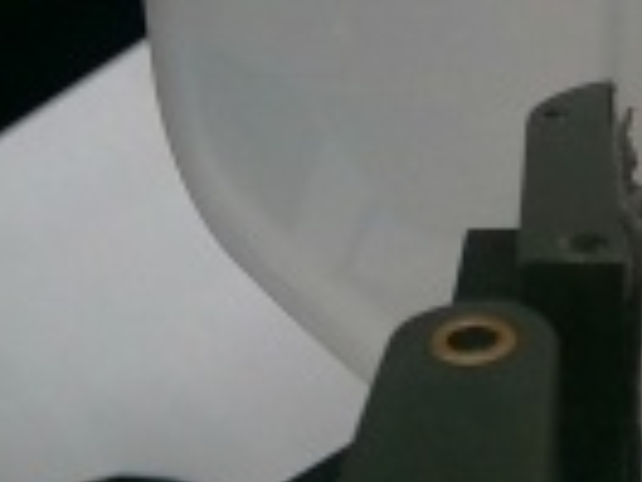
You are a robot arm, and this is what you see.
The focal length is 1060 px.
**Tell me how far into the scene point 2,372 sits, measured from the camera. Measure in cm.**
~45.6 cm

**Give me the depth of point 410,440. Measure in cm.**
~6.2 cm

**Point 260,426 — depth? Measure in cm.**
~39.2 cm

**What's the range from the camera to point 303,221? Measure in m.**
~0.193 m

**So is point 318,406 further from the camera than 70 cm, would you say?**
no

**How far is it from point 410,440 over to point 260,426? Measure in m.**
~0.334 m

